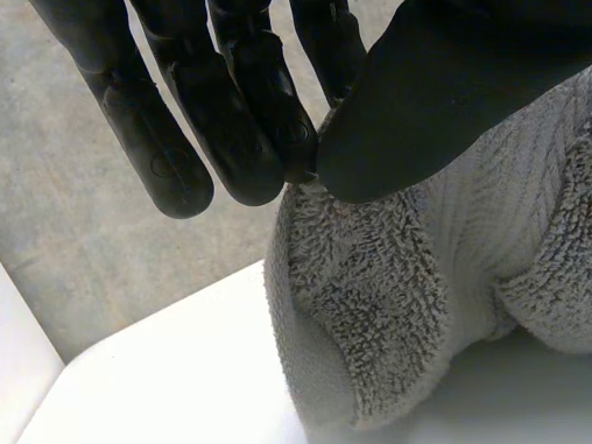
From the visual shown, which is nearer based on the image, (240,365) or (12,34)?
(240,365)

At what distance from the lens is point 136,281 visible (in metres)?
0.629

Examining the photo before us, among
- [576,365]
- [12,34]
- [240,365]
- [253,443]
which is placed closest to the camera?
[576,365]

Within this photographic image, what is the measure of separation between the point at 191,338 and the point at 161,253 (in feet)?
0.599

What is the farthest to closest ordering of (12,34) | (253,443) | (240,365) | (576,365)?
(12,34), (240,365), (253,443), (576,365)

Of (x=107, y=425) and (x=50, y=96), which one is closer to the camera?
(x=107, y=425)

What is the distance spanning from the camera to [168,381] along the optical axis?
408mm

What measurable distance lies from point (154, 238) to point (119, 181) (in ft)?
0.290

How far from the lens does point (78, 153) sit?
0.588m

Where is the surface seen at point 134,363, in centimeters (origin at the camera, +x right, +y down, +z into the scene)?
(-17.1, 14.9, 48.9)

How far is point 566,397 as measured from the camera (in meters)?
0.204

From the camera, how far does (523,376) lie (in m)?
0.225

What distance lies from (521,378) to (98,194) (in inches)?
21.23

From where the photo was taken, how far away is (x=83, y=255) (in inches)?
23.99

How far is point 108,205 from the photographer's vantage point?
606 mm

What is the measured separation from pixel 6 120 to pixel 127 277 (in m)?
0.247

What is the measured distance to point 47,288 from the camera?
606mm

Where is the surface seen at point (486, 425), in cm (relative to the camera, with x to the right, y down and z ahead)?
(8.8, 9.4, 21.0)

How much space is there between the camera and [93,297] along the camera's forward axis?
2.036 ft

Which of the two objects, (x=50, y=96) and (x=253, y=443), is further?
(x=50, y=96)

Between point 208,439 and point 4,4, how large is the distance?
556 mm

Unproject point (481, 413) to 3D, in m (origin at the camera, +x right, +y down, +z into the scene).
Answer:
(0.089, 0.091, 0.217)

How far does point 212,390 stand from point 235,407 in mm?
43
